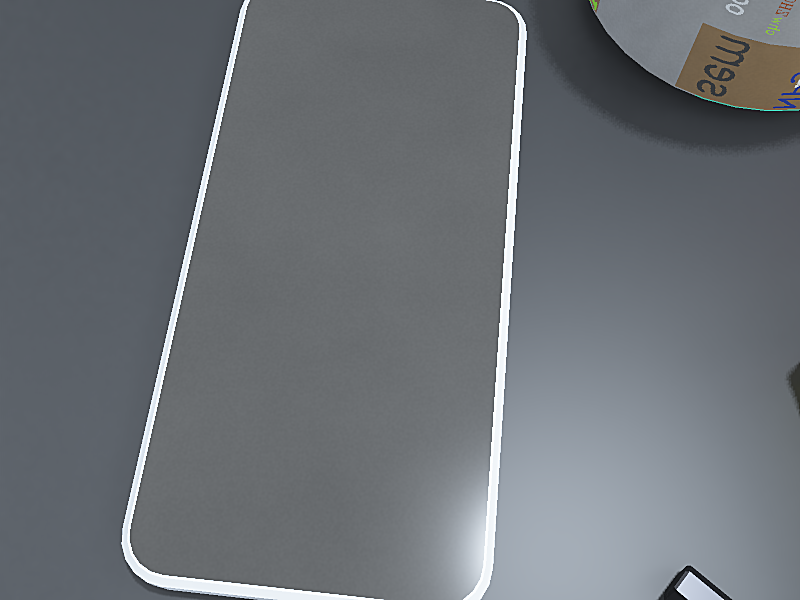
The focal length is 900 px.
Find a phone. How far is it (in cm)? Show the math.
Position in the image: (341, 312)
Opposite edges: (177, 287), (508, 308)
Size in the image = √((508 - 177)² + (308 - 287)²) = 332 px
Real size ≈ 7.3 cm
Distance from the camera = focal length × real size / size in the image = 900 × 7.3 / 332 = 19.8 cm
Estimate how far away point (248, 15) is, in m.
0.229
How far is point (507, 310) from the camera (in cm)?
19.7
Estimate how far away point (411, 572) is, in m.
0.174
